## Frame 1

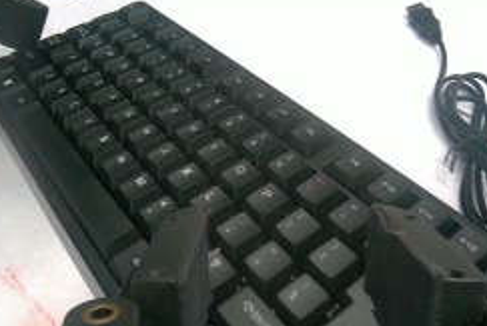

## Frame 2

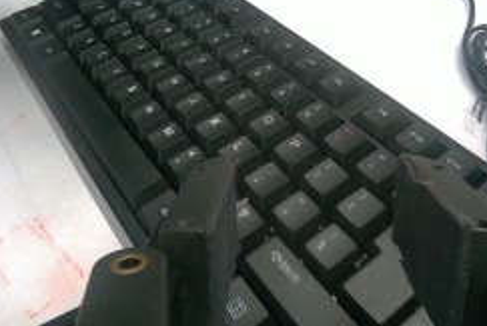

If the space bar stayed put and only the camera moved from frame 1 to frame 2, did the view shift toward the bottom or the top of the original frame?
the bottom
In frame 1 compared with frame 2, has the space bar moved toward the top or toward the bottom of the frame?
toward the bottom
